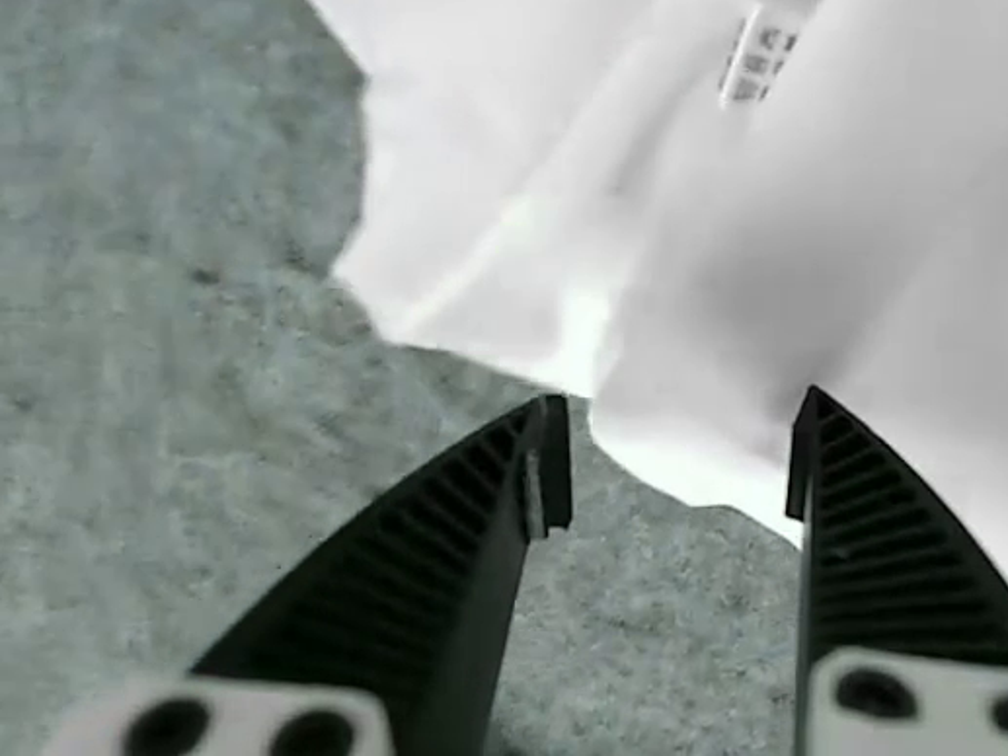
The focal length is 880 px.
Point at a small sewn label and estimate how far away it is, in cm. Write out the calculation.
Position in the image: (765, 43)
Endpoints: (740, 105), (778, 7)
Span in pixels = sqrt((778 - 740)^2 + (105 - 7)^2) = 105 px
Actual span: about 1.6 cm
Distance from the camera = focal length * actual span / span in pixels = 880 * 1.6 / 105 = 13.4 cm
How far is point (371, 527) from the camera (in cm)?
10.0
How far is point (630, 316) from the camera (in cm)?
15.8
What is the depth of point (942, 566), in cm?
9.2
